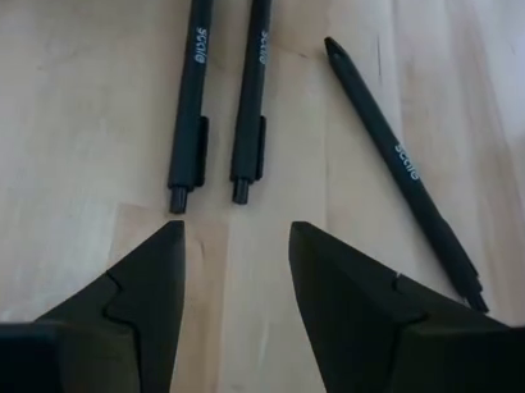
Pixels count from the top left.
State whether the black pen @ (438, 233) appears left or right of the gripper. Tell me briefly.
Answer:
Right, no doubt.
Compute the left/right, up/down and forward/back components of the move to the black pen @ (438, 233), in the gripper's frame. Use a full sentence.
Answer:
The gripper should go 9.8 cm right, 3.8 cm down and 7.1 cm forward.
